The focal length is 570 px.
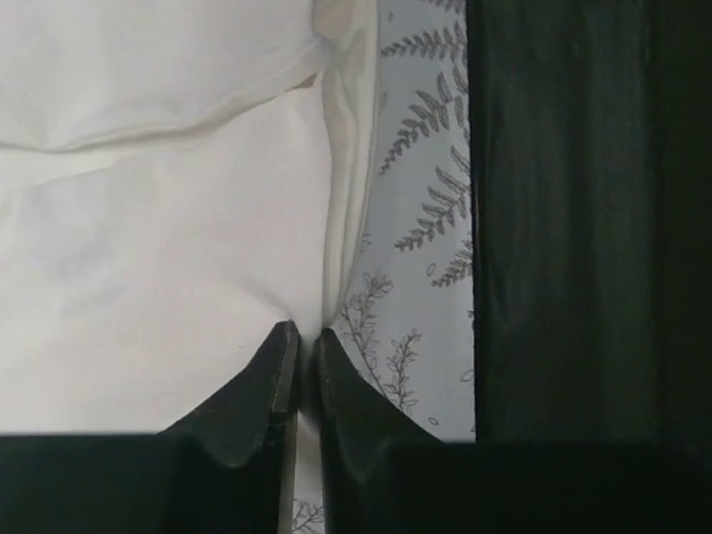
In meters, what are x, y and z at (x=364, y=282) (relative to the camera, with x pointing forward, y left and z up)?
(0.217, -0.003, -0.006)

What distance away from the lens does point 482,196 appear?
0.219 metres

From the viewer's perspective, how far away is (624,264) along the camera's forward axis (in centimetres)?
22.3

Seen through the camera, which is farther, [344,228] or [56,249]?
[56,249]

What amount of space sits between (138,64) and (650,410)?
9.29 inches

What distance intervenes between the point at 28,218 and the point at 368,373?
143 mm

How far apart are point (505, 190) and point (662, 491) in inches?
7.68

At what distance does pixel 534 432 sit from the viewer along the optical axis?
221 mm

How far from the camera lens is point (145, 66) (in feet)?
0.679

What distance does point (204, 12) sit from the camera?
0.208 meters

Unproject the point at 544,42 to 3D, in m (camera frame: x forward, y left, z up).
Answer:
(0.220, -0.071, 0.085)

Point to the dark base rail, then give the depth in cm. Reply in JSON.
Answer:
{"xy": [609, 207], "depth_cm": 22.2}

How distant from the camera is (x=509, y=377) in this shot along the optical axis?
220mm

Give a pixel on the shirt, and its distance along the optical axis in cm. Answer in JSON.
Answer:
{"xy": [78, 238], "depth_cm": 20.5}

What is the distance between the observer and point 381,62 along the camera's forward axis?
0.706 ft

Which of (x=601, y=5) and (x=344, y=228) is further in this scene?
(x=601, y=5)

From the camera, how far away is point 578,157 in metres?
0.221

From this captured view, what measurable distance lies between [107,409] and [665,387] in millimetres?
214

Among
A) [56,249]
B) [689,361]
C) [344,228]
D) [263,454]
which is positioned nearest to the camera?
[263,454]
